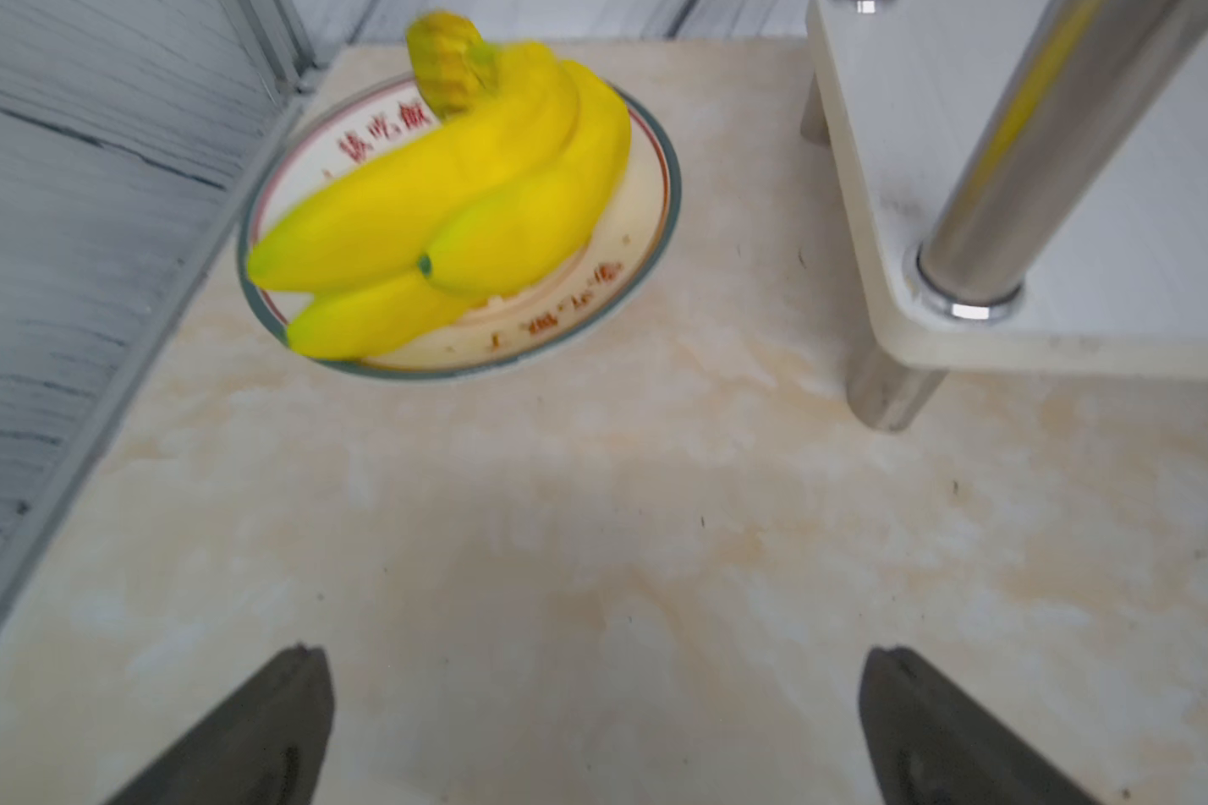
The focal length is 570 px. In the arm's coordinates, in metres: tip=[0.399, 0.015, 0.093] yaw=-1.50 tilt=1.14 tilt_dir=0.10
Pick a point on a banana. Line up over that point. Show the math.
Banana: pixel (509, 239)
Where the gripper would land: (593, 729)
Error right in the picture ≈ -0.024 m
Error up in the picture ≈ 0.126 m
Picture right, in the arm's axes = (cos(yaw), sin(yaw)) = (cos(-1.50), sin(-1.50)) = (0.071, -0.997)
Picture up, in the arm's axes = (-sin(yaw), cos(yaw)) = (0.997, 0.071)
Move = error right × picture right + error up × picture up = -0.024 × (0.071, -0.997) + 0.126 × (0.997, 0.071) = (0.124, 0.033) m
New position = tip + move = (0.399, 0.015) + (0.124, 0.033) = (0.523, 0.048) m
Distance to move = √(0.124² + 0.033²) = 0.128 m
Lined up to begin with (within 0.02 m)? 0.128 ≥ 0.02, so no
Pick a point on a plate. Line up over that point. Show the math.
Plate: pixel (515, 327)
Where the gripper would land: (593, 729)
Error right in the picture ≈ -0.027 m
Error up in the picture ≈ 0.124 m
Picture right, in the arm's axes = (cos(yaw), sin(yaw)) = (cos(-1.50), sin(-1.50)) = (0.071, -0.997)
Picture up, in the arm's axes = (-sin(yaw), cos(yaw)) = (0.997, 0.071)
Move = error right × picture right + error up × picture up = -0.027 × (0.071, -0.997) + 0.124 × (0.997, 0.071) = (0.122, 0.036) m
New position = tip + move = (0.399, 0.015) + (0.122, 0.036) = (0.521, 0.051) m
Distance to move = √(0.122² + 0.036²) = 0.127 m
Lined up to begin with (within 0.02 m)? 0.127 ≥ 0.02, so no
